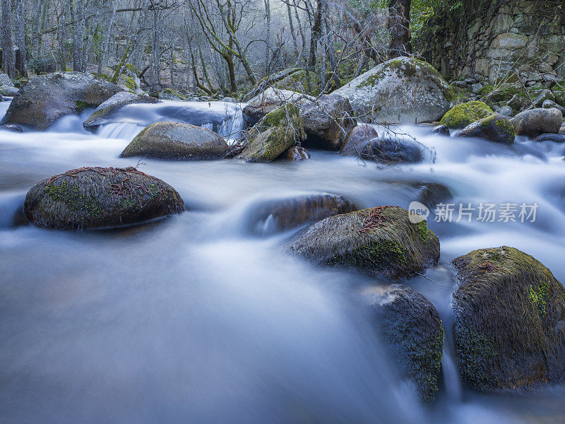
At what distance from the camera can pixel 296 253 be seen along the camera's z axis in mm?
2963

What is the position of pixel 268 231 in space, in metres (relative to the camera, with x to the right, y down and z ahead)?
(-0.13, 0.18, 3.44)

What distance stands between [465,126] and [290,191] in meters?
5.80

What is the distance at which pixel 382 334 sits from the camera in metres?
2.15

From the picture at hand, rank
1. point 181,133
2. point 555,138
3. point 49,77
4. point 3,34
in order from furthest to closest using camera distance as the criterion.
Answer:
point 3,34 > point 49,77 > point 555,138 > point 181,133

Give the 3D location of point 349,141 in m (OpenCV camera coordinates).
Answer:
(1.17, -1.23, 6.70)

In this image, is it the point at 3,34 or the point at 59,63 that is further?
the point at 59,63

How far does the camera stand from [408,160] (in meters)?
6.12

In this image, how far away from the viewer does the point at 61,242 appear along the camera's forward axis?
2963 millimetres

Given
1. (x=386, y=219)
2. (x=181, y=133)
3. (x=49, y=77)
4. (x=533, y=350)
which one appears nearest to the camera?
(x=533, y=350)

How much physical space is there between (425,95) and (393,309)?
8.42 m

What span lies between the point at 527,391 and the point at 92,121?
866 centimetres

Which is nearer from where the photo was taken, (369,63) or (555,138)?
(555,138)

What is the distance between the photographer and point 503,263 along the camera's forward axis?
2402mm

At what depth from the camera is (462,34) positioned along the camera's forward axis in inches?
501

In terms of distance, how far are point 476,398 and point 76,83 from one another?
1004 centimetres

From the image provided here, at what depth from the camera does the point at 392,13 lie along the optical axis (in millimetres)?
10641

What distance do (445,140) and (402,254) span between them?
5.62 meters

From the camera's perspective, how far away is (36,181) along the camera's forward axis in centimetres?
405

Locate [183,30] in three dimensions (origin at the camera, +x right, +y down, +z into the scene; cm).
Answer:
(-652, -1191, 2508)

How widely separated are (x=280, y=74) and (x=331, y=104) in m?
4.91

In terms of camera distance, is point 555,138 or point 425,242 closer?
point 425,242

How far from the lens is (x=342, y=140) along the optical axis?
7.08 m
